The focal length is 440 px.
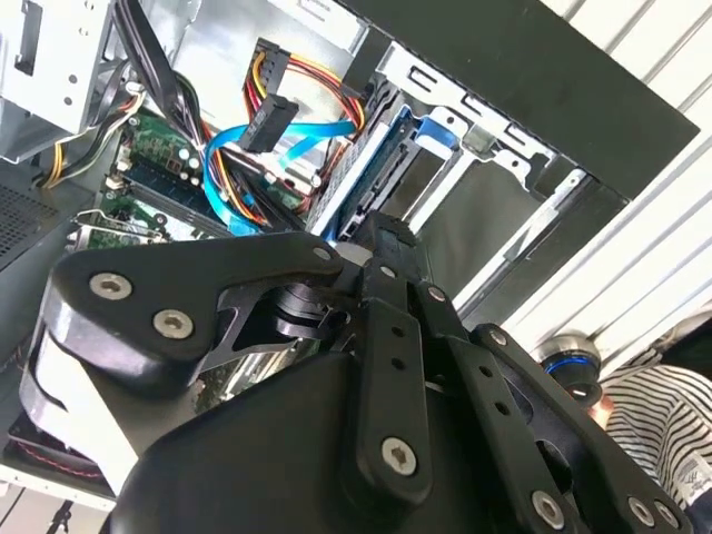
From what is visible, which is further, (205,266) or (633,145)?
(633,145)

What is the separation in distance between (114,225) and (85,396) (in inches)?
13.77

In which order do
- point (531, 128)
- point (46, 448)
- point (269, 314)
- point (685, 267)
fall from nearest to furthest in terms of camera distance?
point (269, 314) → point (531, 128) → point (46, 448) → point (685, 267)

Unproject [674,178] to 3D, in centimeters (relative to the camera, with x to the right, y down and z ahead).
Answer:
(26.5, -7.2, 36.1)

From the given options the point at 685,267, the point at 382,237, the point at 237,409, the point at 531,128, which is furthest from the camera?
the point at 685,267

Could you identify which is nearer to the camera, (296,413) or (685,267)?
(296,413)

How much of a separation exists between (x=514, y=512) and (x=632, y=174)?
0.163m

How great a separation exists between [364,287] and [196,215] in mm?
283

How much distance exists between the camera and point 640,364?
0.716 m

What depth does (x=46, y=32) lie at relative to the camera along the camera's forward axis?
16.9cm

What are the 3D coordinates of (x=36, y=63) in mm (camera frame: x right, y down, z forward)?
(-128, -81, 175)

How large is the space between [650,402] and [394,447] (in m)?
0.805

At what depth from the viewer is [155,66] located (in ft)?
0.697

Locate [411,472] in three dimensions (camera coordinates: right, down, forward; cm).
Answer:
(0.8, 2.9, 6.2)

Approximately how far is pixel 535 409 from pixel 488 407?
0.028m

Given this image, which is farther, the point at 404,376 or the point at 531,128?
the point at 531,128

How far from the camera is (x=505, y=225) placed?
0.240 metres

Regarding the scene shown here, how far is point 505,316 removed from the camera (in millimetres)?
222

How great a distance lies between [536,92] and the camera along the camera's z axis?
6.43 inches

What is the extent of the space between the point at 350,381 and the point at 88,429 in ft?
0.141

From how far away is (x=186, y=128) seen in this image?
0.916ft

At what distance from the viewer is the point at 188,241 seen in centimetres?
8.8

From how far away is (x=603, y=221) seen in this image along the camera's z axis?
0.191 m
